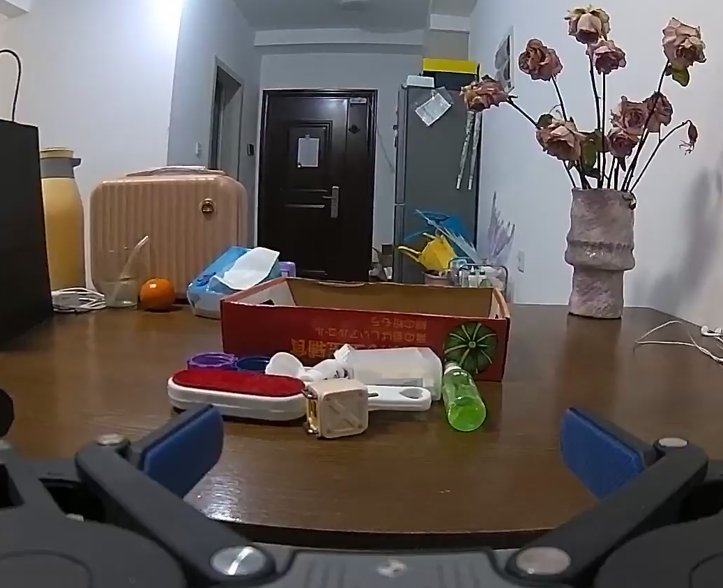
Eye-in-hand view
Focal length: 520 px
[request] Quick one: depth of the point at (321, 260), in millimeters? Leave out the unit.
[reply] 5294
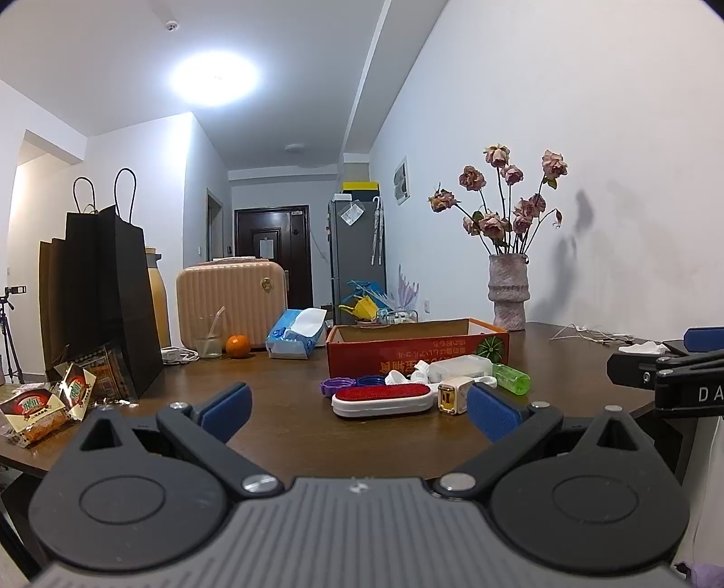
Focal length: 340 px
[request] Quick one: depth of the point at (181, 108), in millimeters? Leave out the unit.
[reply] 2604
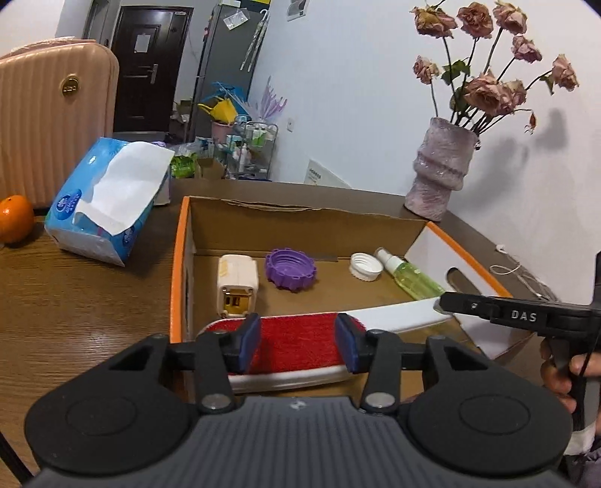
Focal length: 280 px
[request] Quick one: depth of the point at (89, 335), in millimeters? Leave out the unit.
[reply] 173
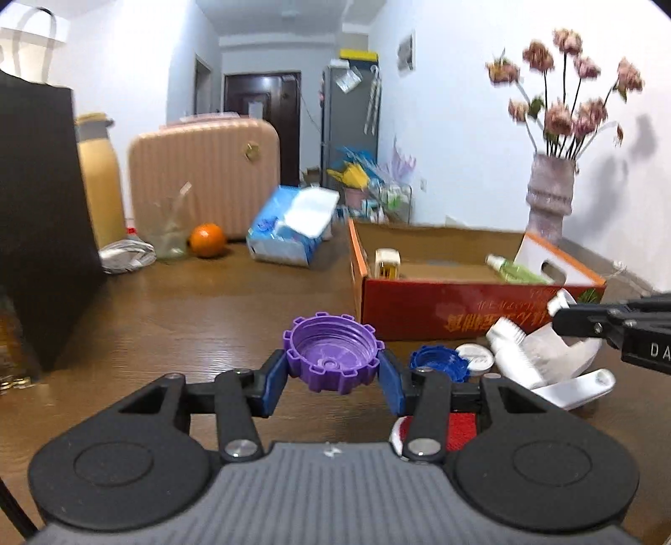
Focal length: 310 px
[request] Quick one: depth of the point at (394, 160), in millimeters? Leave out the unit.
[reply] 2492
